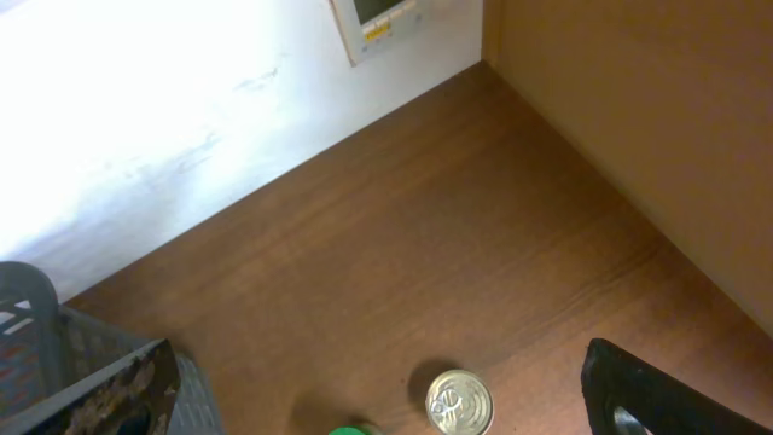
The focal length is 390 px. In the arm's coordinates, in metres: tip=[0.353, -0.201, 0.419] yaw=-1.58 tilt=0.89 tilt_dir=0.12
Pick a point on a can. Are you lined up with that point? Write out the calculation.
Can: at (460, 402)
Going straight down, the gripper lands at: (440, 396)
Gap right in the image ≈ 0.022 m
Gap up in the image ≈ -0.007 m
Image right, in the arm's axes = (cos(yaw), sin(yaw)) = (cos(-1.58), sin(-1.58)) = (-0.009, -1.000)
Image up, in the arm's axes = (-sin(yaw), cos(yaw)) = (1.000, -0.009)
Move = gap right × image right + gap up × image up = 0.022 × (-0.009, -1.000) + (-0.007) × (1.000, -0.009) = (-0.007, -0.022) m
Target = tip + move = (0.353, -0.201) + (-0.007, -0.022) = (0.346, -0.223) m
Length of the move = √((-0.007)² + (-0.022)²) = 0.023 m
Lined up (within 0.02 m)? 0.023 ≥ 0.02, so no
